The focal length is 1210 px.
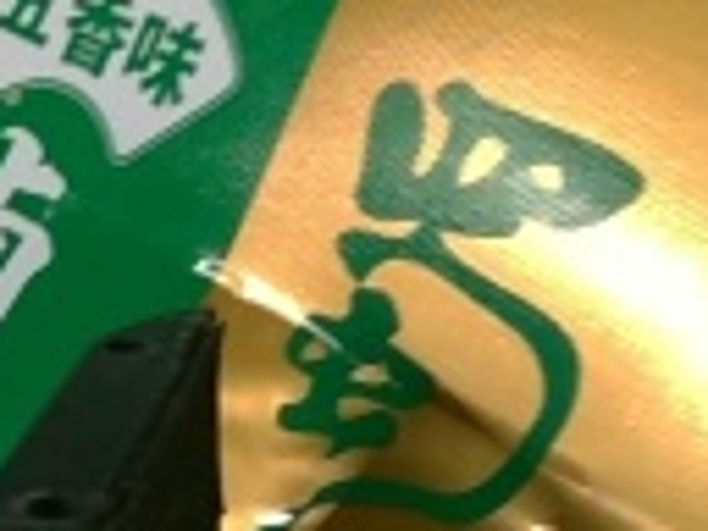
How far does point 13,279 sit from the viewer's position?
13.5 cm

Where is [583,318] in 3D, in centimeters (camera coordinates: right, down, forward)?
(2.1, 0.5, 10.9)

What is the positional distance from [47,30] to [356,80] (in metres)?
0.041

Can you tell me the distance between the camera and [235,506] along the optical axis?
0.369ft

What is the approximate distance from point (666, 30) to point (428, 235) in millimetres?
29

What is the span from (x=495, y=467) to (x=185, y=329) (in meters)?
0.034

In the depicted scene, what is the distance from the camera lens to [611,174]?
0.109 metres

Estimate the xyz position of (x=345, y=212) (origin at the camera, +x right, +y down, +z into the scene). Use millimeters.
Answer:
(-1, -5, 122)

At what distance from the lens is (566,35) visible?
0.113 m

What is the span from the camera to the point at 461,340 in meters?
0.115

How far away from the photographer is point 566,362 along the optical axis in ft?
0.360

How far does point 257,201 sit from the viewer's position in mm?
127

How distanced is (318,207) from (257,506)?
0.031 m

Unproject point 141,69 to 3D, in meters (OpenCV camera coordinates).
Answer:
(-0.024, -0.022, 0.136)

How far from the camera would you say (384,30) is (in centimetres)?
12.3

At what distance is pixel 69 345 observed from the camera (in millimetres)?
130

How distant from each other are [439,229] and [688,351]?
0.027 m
